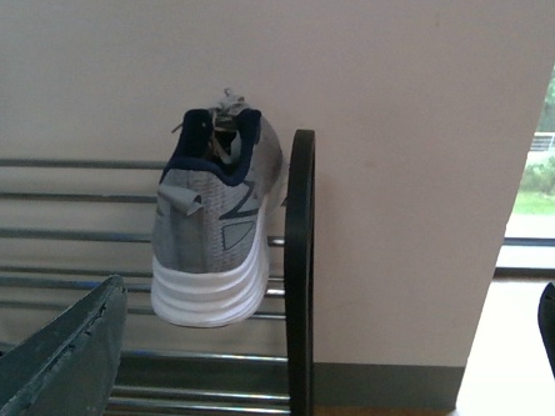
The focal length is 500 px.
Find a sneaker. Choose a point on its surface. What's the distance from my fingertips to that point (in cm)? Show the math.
Where the fingertips would meet: at (331, 295), depth: about 10.0 cm
Sneaker: at (230, 261), depth: about 34.1 cm
Ahead = object depth - fingertip depth = 34.1 - 10.0 = 24.1 cm
Right of the fingertips: about -5.0 cm
Down from the fingertips: about 3.1 cm
Distance = sqrt(ahead^2 + right^2 + down^2) = sqrt(24.1^2 + (-5.0)^2 + 3.1^2) = 24.8 cm
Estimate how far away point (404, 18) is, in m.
0.460
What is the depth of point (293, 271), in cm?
31.3
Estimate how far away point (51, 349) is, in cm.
7.6
